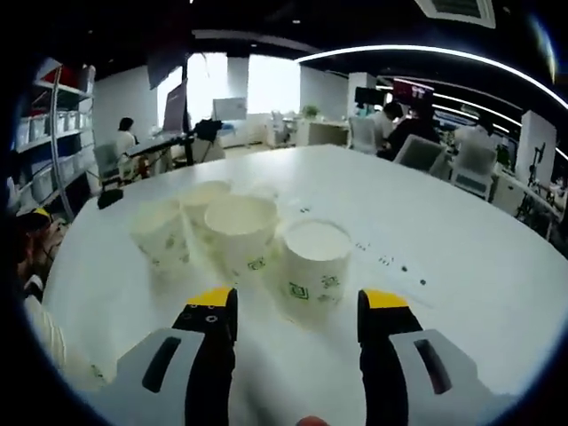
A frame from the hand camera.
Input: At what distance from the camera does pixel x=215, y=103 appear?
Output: Approx. 3.66m.
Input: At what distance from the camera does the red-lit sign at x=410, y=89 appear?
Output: Approx. 2.05m.
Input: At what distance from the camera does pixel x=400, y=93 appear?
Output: Approx. 2.16m.
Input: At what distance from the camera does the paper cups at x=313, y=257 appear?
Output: Approx. 0.13m.
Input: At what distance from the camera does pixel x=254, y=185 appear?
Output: Approx. 0.45m.
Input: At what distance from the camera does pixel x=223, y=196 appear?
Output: Approx. 0.21m.
